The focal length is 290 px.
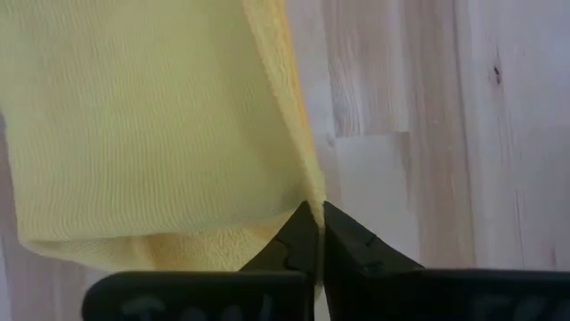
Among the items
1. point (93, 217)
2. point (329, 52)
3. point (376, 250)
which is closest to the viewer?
point (376, 250)

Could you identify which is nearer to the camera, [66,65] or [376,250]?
[376,250]

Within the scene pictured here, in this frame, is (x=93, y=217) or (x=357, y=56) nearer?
(x=93, y=217)

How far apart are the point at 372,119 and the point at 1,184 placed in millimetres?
195

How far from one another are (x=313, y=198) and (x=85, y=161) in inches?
4.25

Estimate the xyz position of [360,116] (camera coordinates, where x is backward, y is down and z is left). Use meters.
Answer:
(-0.162, -0.025, -0.041)

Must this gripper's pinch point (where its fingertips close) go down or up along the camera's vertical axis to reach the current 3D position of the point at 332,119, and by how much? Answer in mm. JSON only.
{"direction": "up", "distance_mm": 42}

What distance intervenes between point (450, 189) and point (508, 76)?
0.076 metres

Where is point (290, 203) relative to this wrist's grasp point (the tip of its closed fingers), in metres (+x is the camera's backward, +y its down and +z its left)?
(-0.024, 0.001, 0.009)

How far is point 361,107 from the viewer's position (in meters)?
0.162

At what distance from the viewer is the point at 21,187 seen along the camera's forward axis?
0.133 meters

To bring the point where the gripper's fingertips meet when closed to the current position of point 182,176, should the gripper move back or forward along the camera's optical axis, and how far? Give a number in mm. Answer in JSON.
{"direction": "forward", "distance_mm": 27}

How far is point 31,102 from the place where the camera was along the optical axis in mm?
135

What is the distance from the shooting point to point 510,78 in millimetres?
170

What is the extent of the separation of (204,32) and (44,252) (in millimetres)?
130

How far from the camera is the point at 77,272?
0.486 feet

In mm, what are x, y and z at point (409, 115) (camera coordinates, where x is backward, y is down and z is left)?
(-164, -26, -70)

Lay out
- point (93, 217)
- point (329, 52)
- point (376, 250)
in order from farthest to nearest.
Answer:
point (329, 52) → point (93, 217) → point (376, 250)

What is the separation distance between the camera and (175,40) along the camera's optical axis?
143 millimetres

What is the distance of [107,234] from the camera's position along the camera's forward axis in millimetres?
131

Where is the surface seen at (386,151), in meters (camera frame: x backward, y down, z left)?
(-0.164, -0.006, -0.057)

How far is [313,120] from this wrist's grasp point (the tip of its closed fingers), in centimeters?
6.4

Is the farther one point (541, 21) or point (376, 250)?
point (541, 21)

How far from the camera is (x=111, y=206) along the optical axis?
0.432 feet

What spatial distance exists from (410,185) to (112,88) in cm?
16.4

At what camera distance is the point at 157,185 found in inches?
5.29

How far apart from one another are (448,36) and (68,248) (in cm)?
22.8
